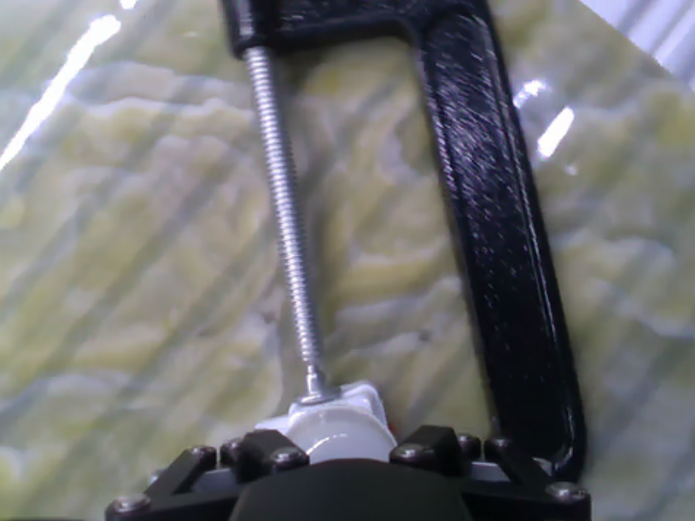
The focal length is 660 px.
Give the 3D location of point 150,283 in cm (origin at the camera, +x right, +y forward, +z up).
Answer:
(-10.3, 34.7, -1.2)

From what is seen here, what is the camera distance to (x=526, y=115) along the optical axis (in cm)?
34.4

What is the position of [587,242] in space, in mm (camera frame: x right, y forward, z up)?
(125, 340, 9)

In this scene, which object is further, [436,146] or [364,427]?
[436,146]

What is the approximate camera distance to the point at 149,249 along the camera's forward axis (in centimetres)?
34.8

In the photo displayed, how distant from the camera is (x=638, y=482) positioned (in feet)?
1.090

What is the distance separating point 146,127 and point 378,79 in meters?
0.125

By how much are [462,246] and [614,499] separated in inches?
5.87

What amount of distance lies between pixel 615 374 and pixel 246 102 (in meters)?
0.238

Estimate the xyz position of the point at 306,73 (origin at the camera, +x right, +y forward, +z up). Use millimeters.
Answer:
(-22, 349, 99)

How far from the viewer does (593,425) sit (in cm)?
33.5

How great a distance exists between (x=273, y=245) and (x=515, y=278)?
0.125 metres

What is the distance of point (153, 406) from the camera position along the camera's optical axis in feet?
1.127

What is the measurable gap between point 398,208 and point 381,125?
0.148 feet

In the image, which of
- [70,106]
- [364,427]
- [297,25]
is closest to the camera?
[364,427]

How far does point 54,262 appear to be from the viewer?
1.147 feet

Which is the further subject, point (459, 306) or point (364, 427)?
point (459, 306)

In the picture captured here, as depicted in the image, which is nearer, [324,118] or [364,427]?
[364,427]

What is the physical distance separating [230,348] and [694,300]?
0.240m

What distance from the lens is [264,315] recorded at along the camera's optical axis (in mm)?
344

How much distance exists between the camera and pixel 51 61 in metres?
0.355

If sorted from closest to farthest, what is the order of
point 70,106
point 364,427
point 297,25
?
1. point 364,427
2. point 297,25
3. point 70,106

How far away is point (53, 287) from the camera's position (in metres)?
0.349
